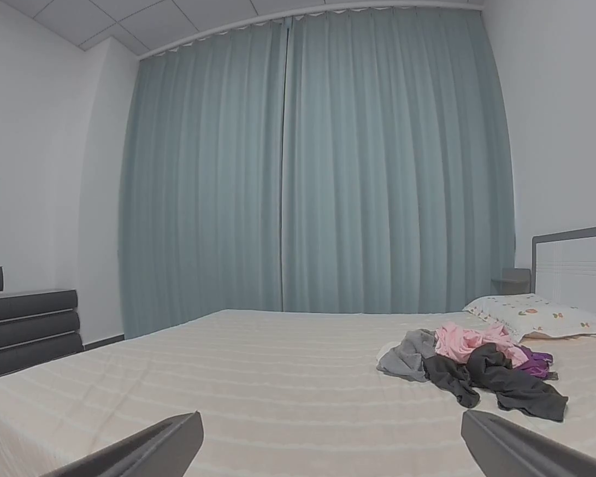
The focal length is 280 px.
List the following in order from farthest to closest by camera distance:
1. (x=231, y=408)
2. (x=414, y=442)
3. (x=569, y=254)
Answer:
(x=569, y=254), (x=231, y=408), (x=414, y=442)

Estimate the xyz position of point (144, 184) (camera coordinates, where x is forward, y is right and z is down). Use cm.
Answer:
(246.3, -139.7, -51.0)

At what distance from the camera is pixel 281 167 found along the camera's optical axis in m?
2.133

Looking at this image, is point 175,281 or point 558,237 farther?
point 175,281

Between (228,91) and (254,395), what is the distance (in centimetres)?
242.9

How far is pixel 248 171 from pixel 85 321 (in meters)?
1.870

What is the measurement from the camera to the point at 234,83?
7.617ft

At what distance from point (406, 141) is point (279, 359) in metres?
1.742

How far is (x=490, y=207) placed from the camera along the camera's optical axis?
68.80 inches

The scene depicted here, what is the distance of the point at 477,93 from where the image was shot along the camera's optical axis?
5.937 ft

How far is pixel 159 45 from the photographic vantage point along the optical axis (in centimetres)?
255.0

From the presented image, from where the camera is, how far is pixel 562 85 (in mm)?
1003

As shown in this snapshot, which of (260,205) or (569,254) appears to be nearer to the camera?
(569,254)

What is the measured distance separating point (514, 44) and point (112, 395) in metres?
2.694

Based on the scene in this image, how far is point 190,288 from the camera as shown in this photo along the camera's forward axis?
226.3 centimetres

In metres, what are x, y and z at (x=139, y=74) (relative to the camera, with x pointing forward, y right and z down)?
(2.667, -1.701, -1.770)

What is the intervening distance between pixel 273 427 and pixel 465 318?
120.3 centimetres

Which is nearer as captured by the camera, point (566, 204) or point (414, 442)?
point (414, 442)

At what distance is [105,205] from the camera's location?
236.2cm

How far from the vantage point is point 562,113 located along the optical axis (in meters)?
1.044

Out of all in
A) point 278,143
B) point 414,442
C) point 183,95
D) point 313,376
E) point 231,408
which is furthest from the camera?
point 183,95

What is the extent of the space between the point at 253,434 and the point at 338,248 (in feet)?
5.315

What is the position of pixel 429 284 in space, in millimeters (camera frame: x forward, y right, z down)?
(1796, 901, 305)
